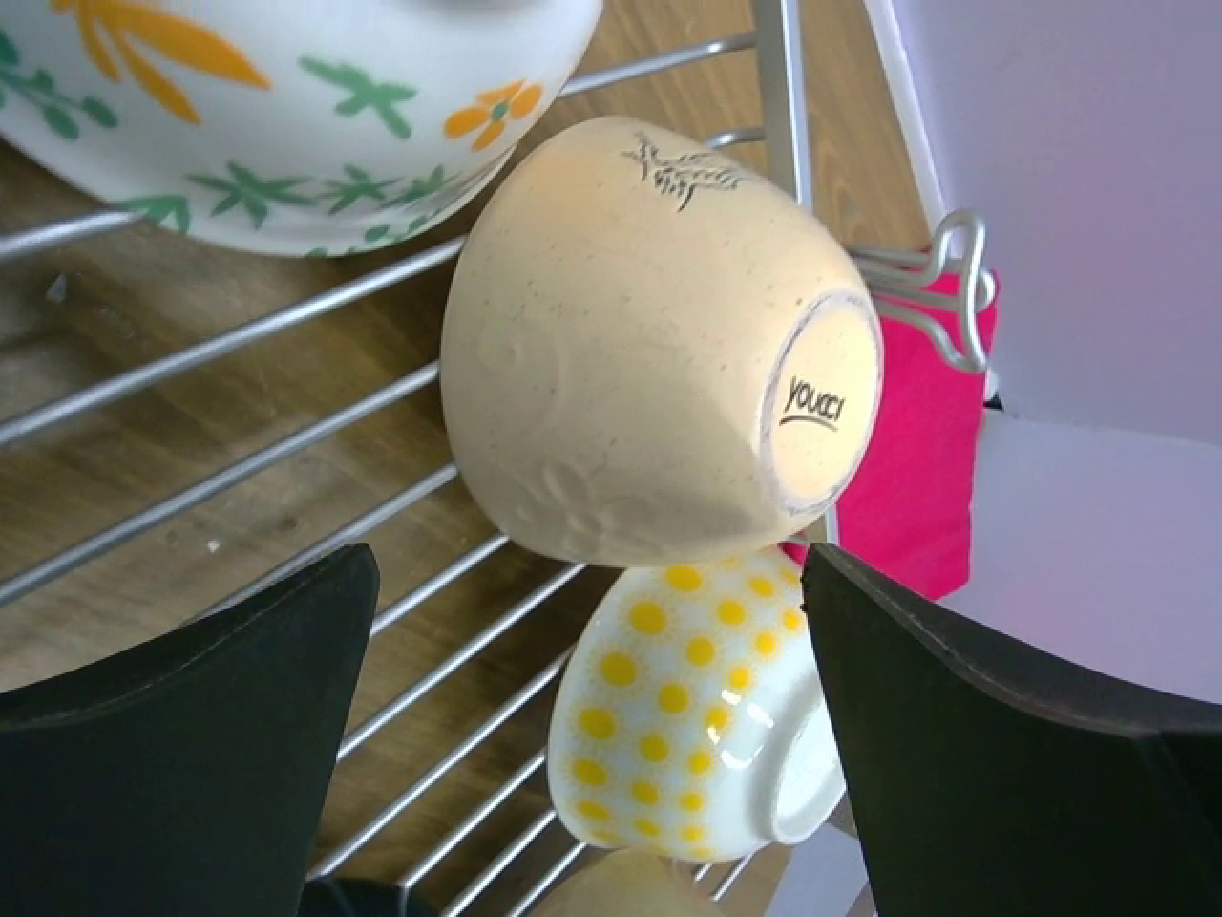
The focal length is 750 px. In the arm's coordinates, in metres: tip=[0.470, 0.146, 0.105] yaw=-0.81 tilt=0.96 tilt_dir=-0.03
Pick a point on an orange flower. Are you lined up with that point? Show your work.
Orange flower: pixel (516, 100)
Spot straight below the gripper: (371, 480)
Error right in the image ≈ -0.015 m (as if seen from straight overhead; perspective puts the point's pixel right of the landing spot)
Error up in the image ≈ 0.082 m
Image right, in the arm's axes = (cos(yaw), sin(yaw)) = (cos(-0.81), sin(-0.81)) = (0.689, -0.724)
Image up, in the arm's axes = (-sin(yaw), cos(yaw)) = (0.724, 0.689)
Move = error right × image right + error up × image up = -0.015 × (0.689, -0.724) + 0.082 × (0.724, 0.689) = (0.049, 0.067) m
Goal = tip + move = (0.470, 0.146) + (0.049, 0.067) = (0.519, 0.213) m
Length of the move = √(0.049² + 0.067²) = 0.083 m
Lined up (within 0.02 m)? 0.083 ≥ 0.02, so no
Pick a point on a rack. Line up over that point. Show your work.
Rack: pixel (898, 276)
Spot straight below the gripper: (371, 480)
Error right in the image ≈ 0.103 m
Error up in the image ≈ 0.053 m
Image right, in the arm's axes = (cos(yaw), sin(yaw)) = (cos(-0.81), sin(-0.81)) = (0.689, -0.724)
Image up, in the arm's axes = (-sin(yaw), cos(yaw)) = (0.724, 0.689)
Move = error right × image right + error up × image up = 0.103 × (0.689, -0.724) + 0.053 × (0.724, 0.689) = (0.109, -0.038) m
Goal = tip + move = (0.470, 0.146) + (0.109, -0.038) = (0.579, 0.108) m
Length of the move = √(0.109² + (-0.038)²) = 0.115 m
Already lined up (within 0.02 m)? 0.115 ≥ 0.02, so no
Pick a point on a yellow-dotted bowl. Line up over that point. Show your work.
Yellow-dotted bowl: pixel (690, 744)
Spot straight below the gripper: (371, 480)
Error right in the image ≈ 0.042 m
Error up in the image ≈ -0.066 m
Image right, in the arm's axes = (cos(yaw), sin(yaw)) = (cos(-0.81), sin(-0.81)) = (0.689, -0.724)
Image up, in the arm's axes = (-sin(yaw), cos(yaw)) = (0.724, 0.689)
Move = error right × image right + error up × image up = 0.042 × (0.689, -0.724) + (-0.066) × (0.724, 0.689) = (-0.019, -0.076) m
Goal = tip + move = (0.470, 0.146) + (-0.019, -0.076) = (0.451, 0.070) m
Length of the move = √((-0.019)² + (-0.076)²) = 0.078 m
Already lined up (within 0.02 m)? 0.078 ≥ 0.02, so no
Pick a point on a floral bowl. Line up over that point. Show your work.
Floral bowl: pixel (270, 125)
Spot straight below the gripper: (371, 480)
Error right in the image ≈ -0.050 m
Error up in the image ≈ 0.075 m
Image right, in the arm's axes = (cos(yaw), sin(yaw)) = (cos(-0.81), sin(-0.81)) = (0.689, -0.724)
Image up, in the arm's axes = (-sin(yaw), cos(yaw)) = (0.724, 0.689)
Move = error right × image right + error up × image up = -0.050 × (0.689, -0.724) + 0.075 × (0.724, 0.689) = (0.020, 0.088) m
Goal = tip + move = (0.470, 0.146) + (0.020, 0.088) = (0.490, 0.234) m
Length of the move = √(0.020² + 0.088²) = 0.090 m
Already lined up (within 0.02 m)? 0.090 ≥ 0.02, so no
